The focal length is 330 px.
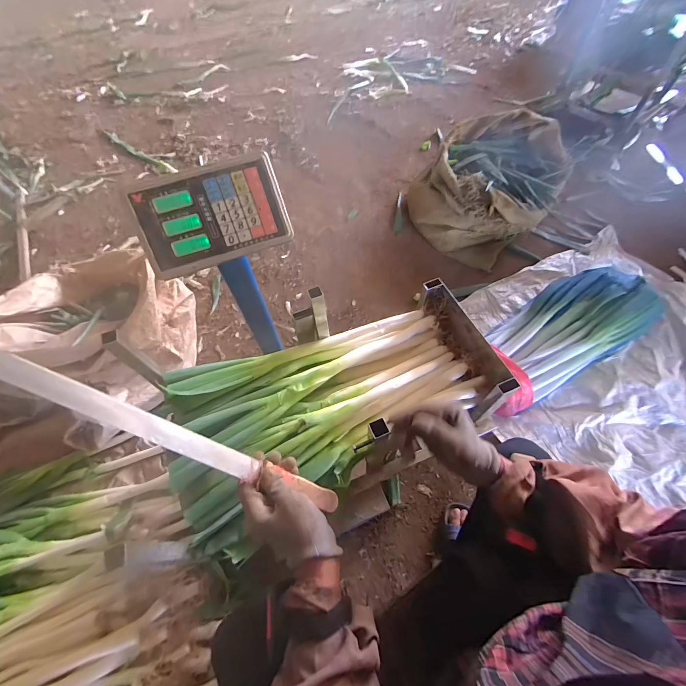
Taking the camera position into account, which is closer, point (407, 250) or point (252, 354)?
point (252, 354)

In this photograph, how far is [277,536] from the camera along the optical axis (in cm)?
36.8

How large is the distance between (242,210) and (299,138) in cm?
153.8

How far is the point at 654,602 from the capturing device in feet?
0.777

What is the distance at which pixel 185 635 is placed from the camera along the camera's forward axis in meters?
0.683

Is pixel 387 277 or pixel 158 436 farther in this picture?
pixel 387 277

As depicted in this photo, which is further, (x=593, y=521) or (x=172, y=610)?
(x=172, y=610)

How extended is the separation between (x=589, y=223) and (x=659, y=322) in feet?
1.632

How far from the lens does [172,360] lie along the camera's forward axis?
1.002 meters

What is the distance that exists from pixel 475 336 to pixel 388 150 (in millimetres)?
1375

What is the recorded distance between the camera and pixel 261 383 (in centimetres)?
65.8

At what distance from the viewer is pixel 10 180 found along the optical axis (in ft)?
4.906

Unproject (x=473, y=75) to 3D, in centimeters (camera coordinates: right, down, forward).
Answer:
(82.4, -168.5, 208.5)

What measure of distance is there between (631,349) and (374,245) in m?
0.958

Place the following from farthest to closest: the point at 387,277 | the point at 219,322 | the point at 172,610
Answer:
the point at 387,277 > the point at 219,322 > the point at 172,610

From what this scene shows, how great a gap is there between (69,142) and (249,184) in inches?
78.38

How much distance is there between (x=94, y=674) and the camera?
61.1 cm

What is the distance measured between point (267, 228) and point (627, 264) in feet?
4.432

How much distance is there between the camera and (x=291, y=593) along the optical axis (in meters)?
0.350

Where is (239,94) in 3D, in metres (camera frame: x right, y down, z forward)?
(-0.643, -1.547, 2.059)

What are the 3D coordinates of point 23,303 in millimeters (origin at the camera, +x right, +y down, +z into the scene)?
(-860, -105, 891)

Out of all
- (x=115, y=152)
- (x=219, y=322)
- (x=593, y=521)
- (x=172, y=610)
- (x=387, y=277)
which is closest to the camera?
(x=593, y=521)

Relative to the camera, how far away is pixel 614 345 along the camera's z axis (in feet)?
3.373
